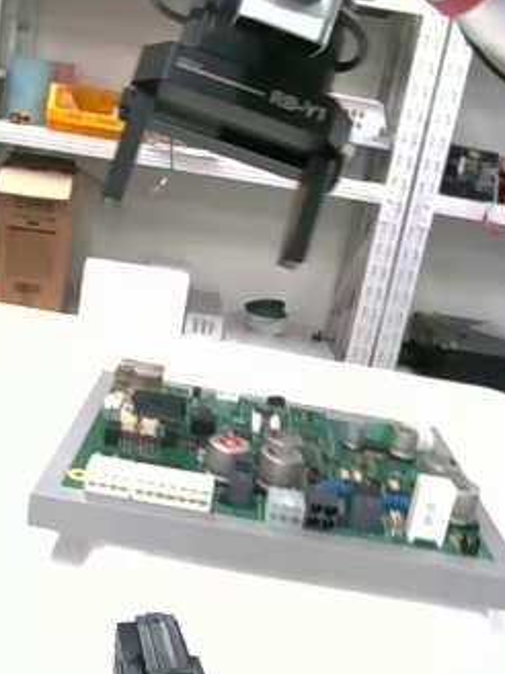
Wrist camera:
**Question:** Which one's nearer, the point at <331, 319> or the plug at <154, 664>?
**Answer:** The plug at <154, 664>, I think.

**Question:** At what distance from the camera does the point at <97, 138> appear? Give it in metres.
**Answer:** Looks like 2.60 metres.

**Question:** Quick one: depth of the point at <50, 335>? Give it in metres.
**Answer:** Depth: 1.01 metres.

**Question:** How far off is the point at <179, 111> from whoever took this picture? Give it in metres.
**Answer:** 0.43 metres from the camera.

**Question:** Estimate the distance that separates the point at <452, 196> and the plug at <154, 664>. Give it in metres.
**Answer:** My estimate is 2.71 metres.

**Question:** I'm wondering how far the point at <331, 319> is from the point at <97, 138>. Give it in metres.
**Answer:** They're about 1.11 metres apart.

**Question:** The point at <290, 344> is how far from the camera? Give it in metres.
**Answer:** Roughly 3.06 metres.

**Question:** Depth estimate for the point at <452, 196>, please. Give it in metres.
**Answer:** It's roughly 2.69 metres from the lens.

